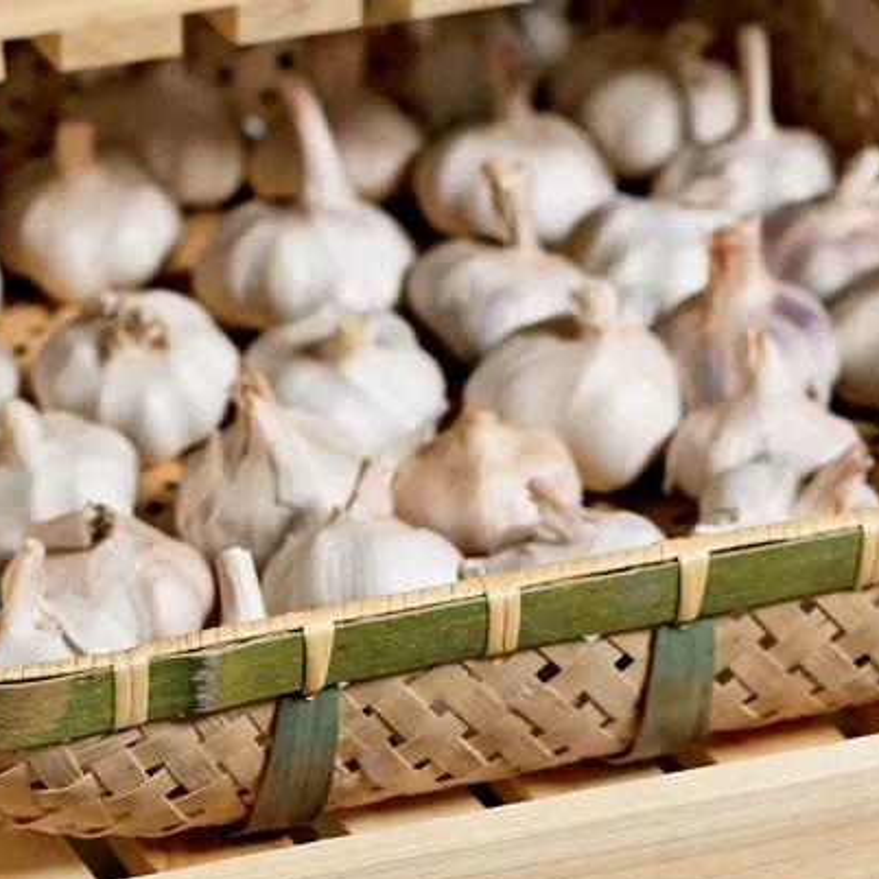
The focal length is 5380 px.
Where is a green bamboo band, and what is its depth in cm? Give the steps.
Pixel: (296, 764)
Endpoints: (274, 829), (326, 687)
Size in pixels = √((326 - 274)² + (829 - 687)²) = 151 px
True size ≈ 3.9 cm
Distance = focal length · true size / size in pixels = 5380 · 3.9 / 151 = 139.0 cm
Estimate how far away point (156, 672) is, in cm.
136.2
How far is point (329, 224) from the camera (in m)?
1.66
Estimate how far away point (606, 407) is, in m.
1.57
